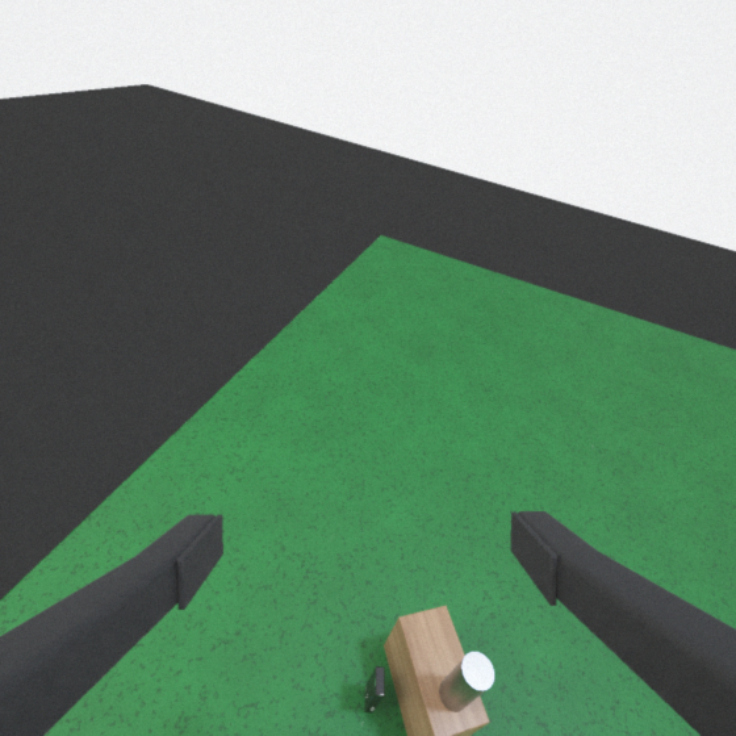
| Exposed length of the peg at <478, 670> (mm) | 51 |
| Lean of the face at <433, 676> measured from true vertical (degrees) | 89 |
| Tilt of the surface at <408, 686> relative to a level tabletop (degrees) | 90 |
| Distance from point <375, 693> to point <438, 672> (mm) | 45 |
